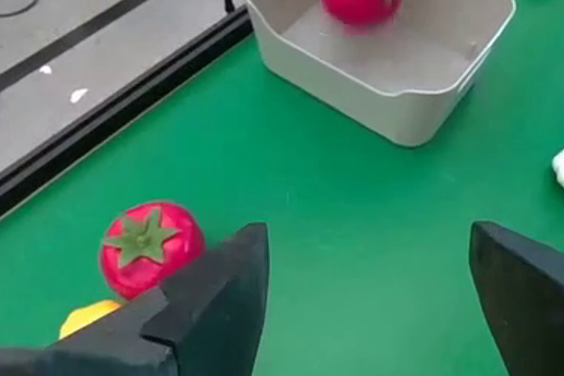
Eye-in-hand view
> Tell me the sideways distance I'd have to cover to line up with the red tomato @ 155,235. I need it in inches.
5 left
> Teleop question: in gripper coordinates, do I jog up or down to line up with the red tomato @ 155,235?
down
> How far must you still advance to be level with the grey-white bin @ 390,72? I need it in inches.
14
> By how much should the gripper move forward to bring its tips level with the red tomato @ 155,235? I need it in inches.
7
